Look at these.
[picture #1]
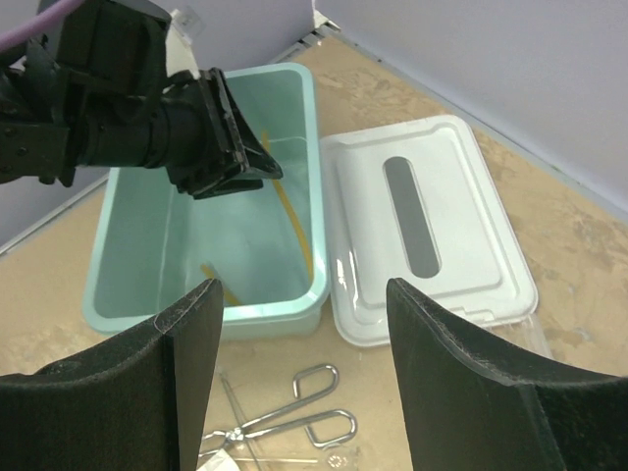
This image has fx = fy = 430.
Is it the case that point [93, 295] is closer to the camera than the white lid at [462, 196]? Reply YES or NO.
YES
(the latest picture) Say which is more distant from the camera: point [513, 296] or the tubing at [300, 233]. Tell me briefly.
The tubing at [300, 233] sits farther back.
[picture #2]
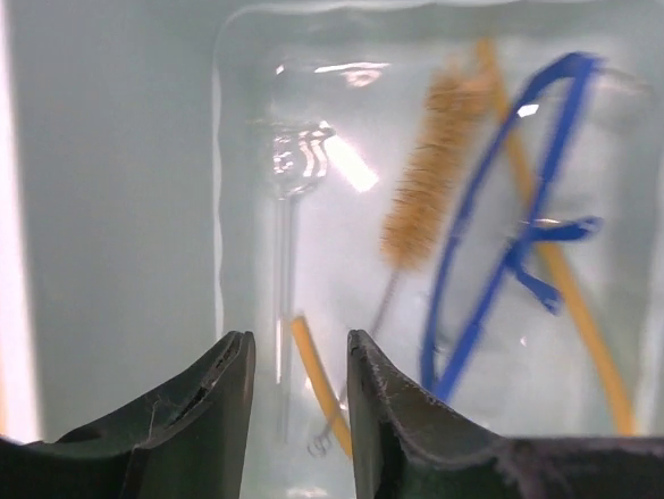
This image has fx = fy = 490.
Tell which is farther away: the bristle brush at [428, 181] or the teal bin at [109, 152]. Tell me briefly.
My answer is the bristle brush.
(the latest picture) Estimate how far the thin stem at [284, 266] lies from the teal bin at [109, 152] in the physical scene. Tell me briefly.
4.6 inches or so.
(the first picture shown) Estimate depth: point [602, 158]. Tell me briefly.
Approximately 18.9 inches.
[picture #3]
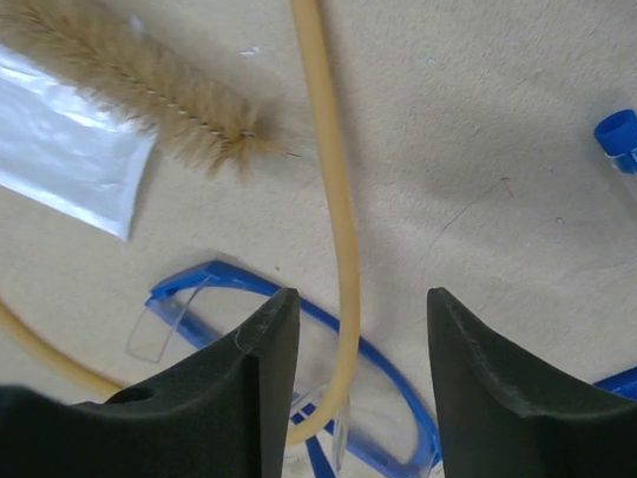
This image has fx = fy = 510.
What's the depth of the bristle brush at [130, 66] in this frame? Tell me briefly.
6.8 inches, roughly.
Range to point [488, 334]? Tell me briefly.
The camera is 4.0 inches from point [488, 334].
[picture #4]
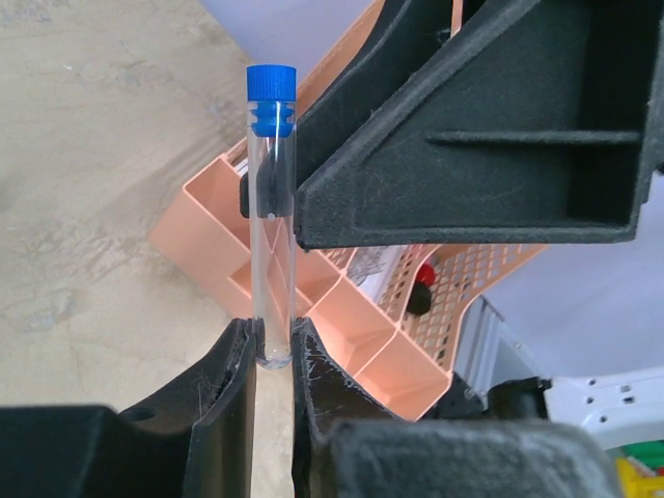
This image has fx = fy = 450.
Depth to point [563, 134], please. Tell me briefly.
4.2 inches from the camera.
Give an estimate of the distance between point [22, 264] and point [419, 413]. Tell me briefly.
Roughly 15.6 inches in a straight line.
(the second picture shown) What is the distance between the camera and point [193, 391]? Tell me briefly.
Its depth is about 3.6 inches.
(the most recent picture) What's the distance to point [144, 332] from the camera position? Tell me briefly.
Roughly 14.8 inches from the viewpoint.
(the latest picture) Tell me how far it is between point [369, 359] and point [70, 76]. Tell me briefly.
Best guess: 16.9 inches.
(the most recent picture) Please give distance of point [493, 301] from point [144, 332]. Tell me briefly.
That's roughly 23.0 inches.
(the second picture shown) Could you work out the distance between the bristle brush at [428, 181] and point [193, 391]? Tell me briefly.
Somewhere around 6.5 inches.
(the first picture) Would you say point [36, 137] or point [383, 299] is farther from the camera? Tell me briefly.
Point [383, 299] lies farther out.
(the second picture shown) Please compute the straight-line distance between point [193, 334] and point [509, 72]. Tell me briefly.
Somewhere around 7.1 inches.
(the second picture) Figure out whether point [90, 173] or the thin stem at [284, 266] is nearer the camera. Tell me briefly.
It looks like point [90, 173] is nearer.
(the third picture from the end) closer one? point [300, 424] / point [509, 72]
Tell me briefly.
Point [509, 72], by the look of it.
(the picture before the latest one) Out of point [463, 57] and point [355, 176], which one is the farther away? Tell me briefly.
Probably point [355, 176].
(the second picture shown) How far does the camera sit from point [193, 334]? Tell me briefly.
Point [193, 334] sits about 8.5 inches away.
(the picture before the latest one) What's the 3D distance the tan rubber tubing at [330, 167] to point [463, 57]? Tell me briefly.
I'd say 2.2 inches.
